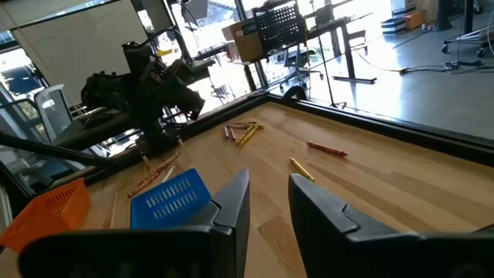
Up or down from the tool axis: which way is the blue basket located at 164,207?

The gripper should go down.

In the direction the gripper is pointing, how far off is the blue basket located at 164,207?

Something like 0.258 metres.

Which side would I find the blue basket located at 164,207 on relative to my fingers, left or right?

Looks like left.

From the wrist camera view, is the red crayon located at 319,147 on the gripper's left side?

no

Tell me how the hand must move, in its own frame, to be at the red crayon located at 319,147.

It's 0.118 metres to the right, 0.123 metres down and 0.339 metres forward.

